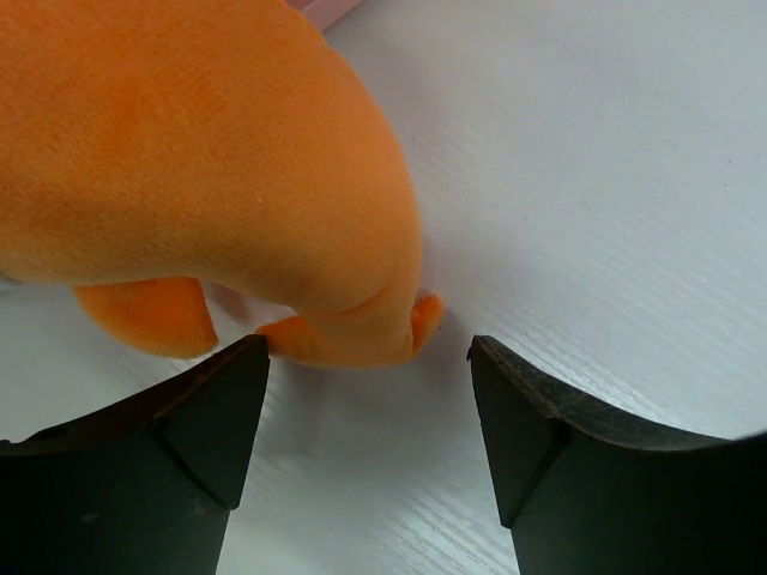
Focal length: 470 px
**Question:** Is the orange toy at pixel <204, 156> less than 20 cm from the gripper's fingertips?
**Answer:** yes

